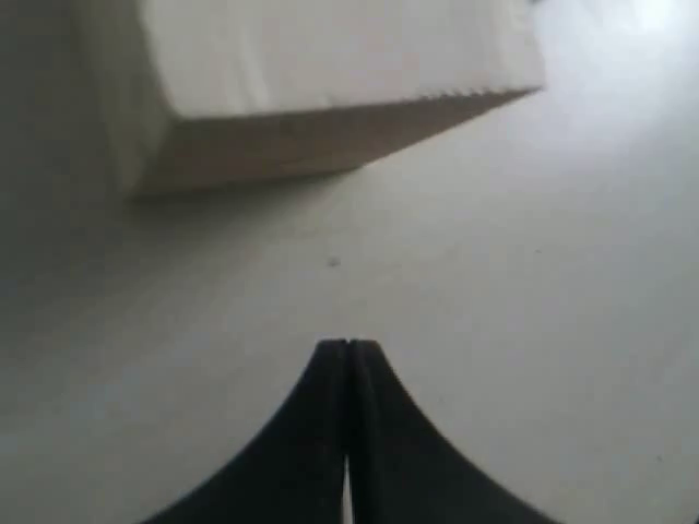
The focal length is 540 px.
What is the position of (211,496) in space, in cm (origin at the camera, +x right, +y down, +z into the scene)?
(-1.6, 3.0, 6.3)

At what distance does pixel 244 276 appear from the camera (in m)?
0.161

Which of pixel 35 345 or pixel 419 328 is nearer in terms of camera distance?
pixel 35 345

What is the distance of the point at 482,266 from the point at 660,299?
106mm

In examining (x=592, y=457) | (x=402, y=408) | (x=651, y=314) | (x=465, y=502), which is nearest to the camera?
(x=465, y=502)

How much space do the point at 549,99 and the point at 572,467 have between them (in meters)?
0.150

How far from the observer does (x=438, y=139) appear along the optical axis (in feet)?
0.653

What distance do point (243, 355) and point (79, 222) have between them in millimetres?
58

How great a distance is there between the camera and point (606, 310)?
233mm

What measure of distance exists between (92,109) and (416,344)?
12.4 cm

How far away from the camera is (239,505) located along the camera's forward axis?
60mm

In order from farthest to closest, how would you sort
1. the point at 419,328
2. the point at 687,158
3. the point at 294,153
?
1. the point at 687,158
2. the point at 419,328
3. the point at 294,153

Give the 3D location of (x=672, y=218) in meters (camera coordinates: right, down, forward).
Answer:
(0.155, -0.009, 0.260)

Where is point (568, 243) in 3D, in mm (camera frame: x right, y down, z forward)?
(92, 3, 226)

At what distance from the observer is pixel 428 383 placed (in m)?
0.188

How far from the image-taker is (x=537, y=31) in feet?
0.748

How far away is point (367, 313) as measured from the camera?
0.588ft

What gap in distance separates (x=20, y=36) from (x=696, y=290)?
0.293 m

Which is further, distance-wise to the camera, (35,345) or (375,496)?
(35,345)

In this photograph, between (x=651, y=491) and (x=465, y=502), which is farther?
(x=651, y=491)

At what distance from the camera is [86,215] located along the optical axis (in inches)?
5.61

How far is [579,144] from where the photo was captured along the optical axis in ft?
0.769
